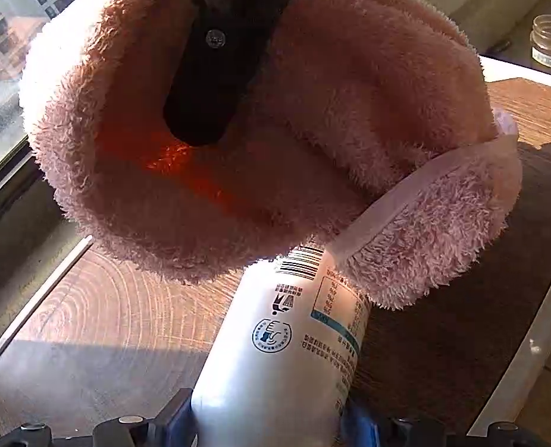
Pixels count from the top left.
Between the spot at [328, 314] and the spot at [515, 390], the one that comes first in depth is the spot at [328, 314].
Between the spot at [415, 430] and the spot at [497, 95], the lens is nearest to the spot at [415, 430].
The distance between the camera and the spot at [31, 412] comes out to 26.1 centimeters.
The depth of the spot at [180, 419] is 11.5 centimeters.
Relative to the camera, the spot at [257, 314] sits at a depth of 14.3 centimeters.
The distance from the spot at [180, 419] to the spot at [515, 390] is 15.7 centimeters.
